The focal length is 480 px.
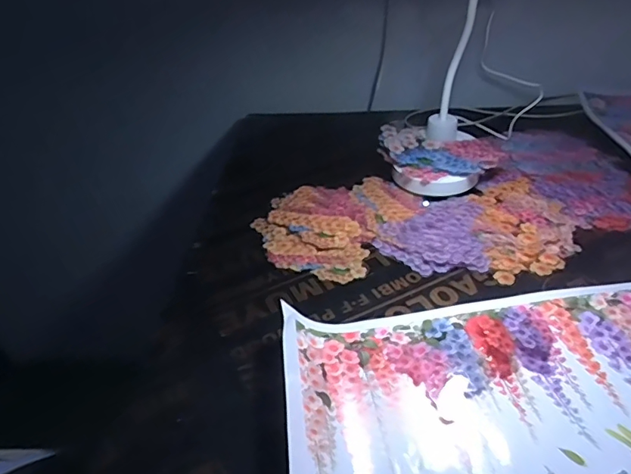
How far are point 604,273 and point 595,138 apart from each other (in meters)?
0.31

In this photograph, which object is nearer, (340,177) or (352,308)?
(352,308)

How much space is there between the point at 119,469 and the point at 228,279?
21.9 cm

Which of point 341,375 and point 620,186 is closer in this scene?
point 341,375

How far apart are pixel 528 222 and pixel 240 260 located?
339 millimetres

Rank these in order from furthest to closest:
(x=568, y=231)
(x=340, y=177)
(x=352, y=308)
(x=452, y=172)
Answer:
(x=340, y=177) → (x=452, y=172) → (x=568, y=231) → (x=352, y=308)

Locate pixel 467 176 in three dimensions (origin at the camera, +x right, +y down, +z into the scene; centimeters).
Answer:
(19.1, -7.7, 60.9)

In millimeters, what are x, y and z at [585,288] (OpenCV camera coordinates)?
(273, 52, 488)

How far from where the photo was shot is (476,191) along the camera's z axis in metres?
0.64

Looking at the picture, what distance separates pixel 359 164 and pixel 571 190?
0.36m

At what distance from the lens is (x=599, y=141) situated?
28.39 inches

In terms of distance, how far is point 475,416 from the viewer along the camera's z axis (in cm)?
38.2

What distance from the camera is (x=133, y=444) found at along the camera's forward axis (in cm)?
37.6

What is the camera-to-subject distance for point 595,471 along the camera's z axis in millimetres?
344

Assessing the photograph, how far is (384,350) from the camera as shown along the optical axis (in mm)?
438

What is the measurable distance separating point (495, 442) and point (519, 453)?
0.058 ft

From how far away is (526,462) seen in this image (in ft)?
1.16

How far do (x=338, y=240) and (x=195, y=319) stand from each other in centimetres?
18.5

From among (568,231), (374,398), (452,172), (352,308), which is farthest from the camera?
(452,172)

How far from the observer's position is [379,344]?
44.7 centimetres

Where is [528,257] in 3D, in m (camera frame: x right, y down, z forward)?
(0.230, 0.022, 0.521)

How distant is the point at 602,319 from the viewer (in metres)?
0.45

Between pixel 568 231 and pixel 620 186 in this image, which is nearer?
pixel 568 231
